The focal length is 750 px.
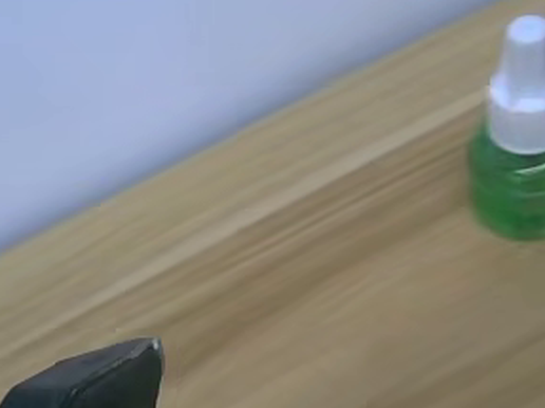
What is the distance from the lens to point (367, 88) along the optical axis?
0.360m

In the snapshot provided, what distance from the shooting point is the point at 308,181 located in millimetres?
331

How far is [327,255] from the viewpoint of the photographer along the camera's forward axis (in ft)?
0.977

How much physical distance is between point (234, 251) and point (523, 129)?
0.430 ft

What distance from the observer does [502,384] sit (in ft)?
0.786

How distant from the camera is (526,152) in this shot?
0.248 metres

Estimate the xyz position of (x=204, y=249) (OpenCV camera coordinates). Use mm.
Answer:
(-28, 20, 325)

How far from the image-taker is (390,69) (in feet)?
1.194

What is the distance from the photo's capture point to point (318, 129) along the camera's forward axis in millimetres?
351

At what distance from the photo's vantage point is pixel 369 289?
280 mm

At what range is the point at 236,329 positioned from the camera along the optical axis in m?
0.290

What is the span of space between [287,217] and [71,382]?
9.58 inches

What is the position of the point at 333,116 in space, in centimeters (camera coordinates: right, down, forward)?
(2.9, -4.0, 35.4)

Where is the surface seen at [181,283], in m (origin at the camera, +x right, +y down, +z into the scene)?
(-0.037, 0.034, 0.316)
